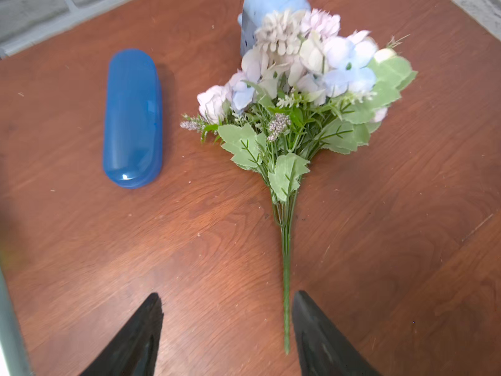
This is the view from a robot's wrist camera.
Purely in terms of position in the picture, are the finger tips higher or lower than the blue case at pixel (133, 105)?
The finger tips are lower in the picture.
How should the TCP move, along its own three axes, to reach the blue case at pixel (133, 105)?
9.9 centimeters left, 5.5 centimeters up and 18.4 centimeters forward in the gripper frame.
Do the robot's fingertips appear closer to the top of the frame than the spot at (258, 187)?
No.
